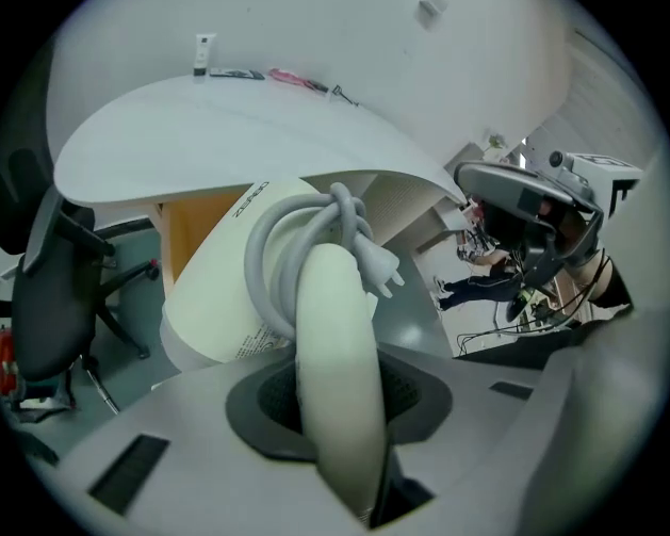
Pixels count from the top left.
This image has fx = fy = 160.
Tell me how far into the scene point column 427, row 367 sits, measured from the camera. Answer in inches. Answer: Approximately 2.6 inches.
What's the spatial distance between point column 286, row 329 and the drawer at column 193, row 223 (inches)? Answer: Approximately 13.0 inches.
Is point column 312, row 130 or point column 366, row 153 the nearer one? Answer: Point column 312, row 130.
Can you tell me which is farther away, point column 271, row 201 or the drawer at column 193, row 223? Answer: The drawer at column 193, row 223.
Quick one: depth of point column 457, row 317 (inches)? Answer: Approximately 71.8 inches.
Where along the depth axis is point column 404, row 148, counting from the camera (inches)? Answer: Approximately 15.3 inches.
